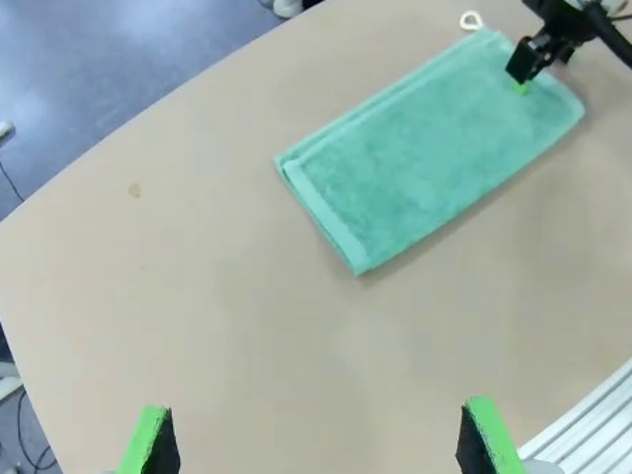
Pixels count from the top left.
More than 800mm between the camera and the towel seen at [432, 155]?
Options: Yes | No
No
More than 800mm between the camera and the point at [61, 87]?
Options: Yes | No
Yes
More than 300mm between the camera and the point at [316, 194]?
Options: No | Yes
Yes
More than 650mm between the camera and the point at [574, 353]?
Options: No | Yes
No
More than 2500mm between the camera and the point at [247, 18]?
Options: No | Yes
No
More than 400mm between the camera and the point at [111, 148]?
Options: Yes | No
Yes
